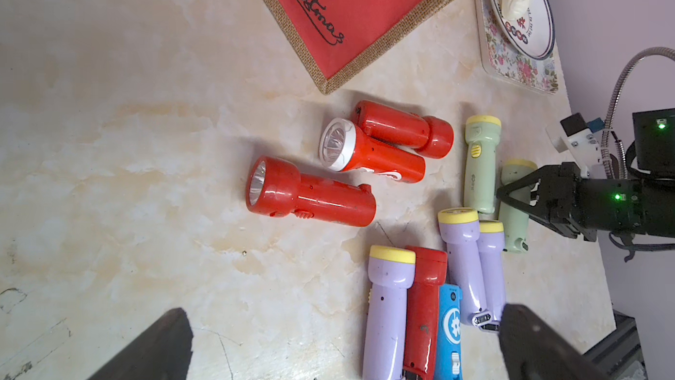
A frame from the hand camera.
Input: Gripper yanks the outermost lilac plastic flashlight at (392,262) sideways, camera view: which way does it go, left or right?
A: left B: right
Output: A
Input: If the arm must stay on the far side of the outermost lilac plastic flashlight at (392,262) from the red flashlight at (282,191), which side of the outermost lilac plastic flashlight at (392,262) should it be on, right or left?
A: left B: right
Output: B
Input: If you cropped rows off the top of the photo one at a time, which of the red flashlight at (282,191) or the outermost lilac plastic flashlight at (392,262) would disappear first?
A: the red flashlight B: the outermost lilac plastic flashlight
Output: A
